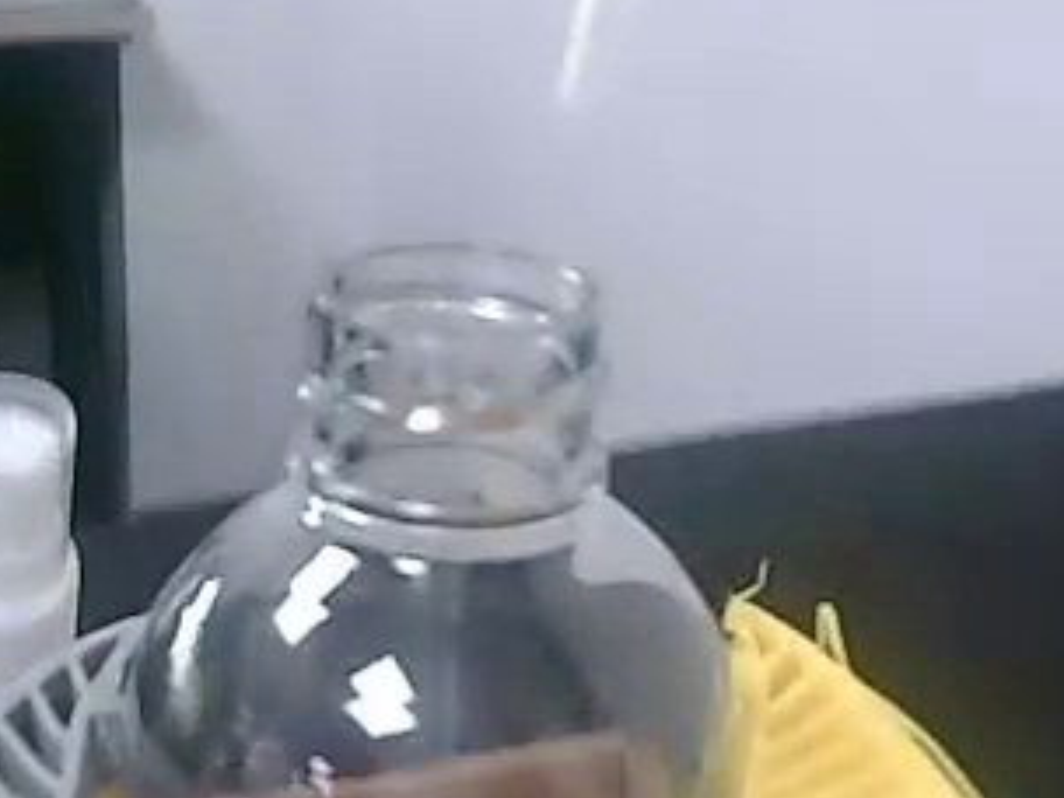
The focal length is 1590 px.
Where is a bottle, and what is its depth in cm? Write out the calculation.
Pixel: (418, 736)
Edges: (117, 733), (726, 733)
Span in the image = 726 − 117 = 609 px
Physical span ≈ 4.2 cm
Depth = focal length × physical span ÷ span in the image = 1590 × 4.2 ÷ 609 = 11.0 cm
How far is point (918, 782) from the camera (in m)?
0.106
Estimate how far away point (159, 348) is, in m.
1.947
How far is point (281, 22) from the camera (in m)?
1.850
